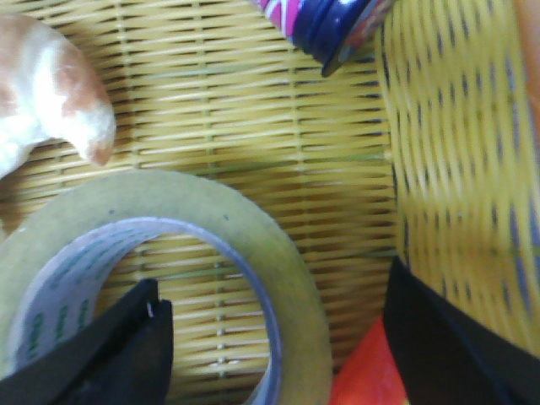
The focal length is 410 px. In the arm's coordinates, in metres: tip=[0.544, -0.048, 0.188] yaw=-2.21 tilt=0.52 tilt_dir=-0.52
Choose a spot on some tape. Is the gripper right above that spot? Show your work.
Tape: pixel (59, 257)
Spot straight below the gripper: (279, 304)
Error right in the image ≈ -0.066 m
Error up in the image ≈ 0.015 m
Image right, in the arm's axes = (cos(yaw), sin(yaw)) = (cos(-2.21), sin(-2.21)) = (-0.597, -0.803)
Image up, in the arm's axes = (-sin(yaw), cos(yaw)) = (0.803, -0.597)
Move = error right × image right + error up × image up = -0.066 × (-0.597, -0.803) + 0.015 × (0.803, -0.597) = (0.051, 0.044) m
Goal = tip + move = (0.544, -0.048) + (0.051, 0.044) = (0.595, -0.004) m
Distance to move = √(0.051² + 0.044²) = 0.067 m
Lined up (within 0.02 m)? 0.067 ≥ 0.02, so no
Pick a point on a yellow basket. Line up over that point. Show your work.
Yellow basket: pixel (218, 100)
Spot straight below the gripper: (279, 304)
Error right in the image ≈ -0.028 m
Error up in the image ≈ 0.083 m
Image right, in the arm's axes = (cos(yaw), sin(yaw)) = (cos(-2.21), sin(-2.21)) = (-0.597, -0.803)
Image up, in the arm's axes = (-sin(yaw), cos(yaw)) = (0.803, -0.597)
Move = error right × image right + error up × image up = -0.028 × (-0.597, -0.803) + 0.083 × (0.803, -0.597) = (0.083, -0.027) m
Goal = tip + move = (0.544, -0.048) + (0.083, -0.027) = (0.627, -0.075) m
Distance to move = √(0.083² + (-0.027)²) = 0.087 m
Lined up already (within 0.02 m)? 0.087 ≥ 0.02, so no
